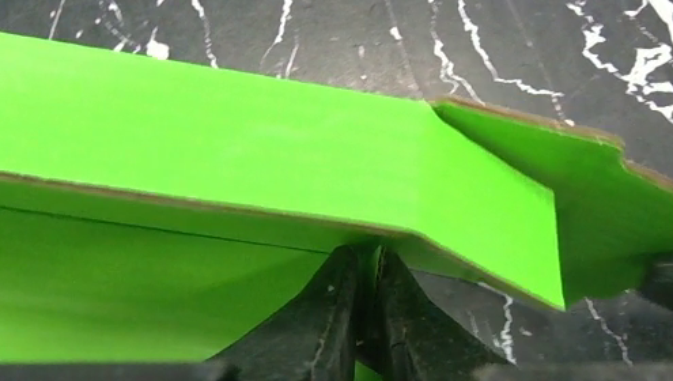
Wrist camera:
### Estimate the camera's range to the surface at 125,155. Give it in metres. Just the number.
0.079

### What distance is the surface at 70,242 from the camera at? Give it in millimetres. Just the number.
145

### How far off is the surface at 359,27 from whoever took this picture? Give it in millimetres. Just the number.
177

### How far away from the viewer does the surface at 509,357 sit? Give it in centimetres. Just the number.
15.0

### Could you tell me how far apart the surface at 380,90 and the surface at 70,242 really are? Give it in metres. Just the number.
0.091

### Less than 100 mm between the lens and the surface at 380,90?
no

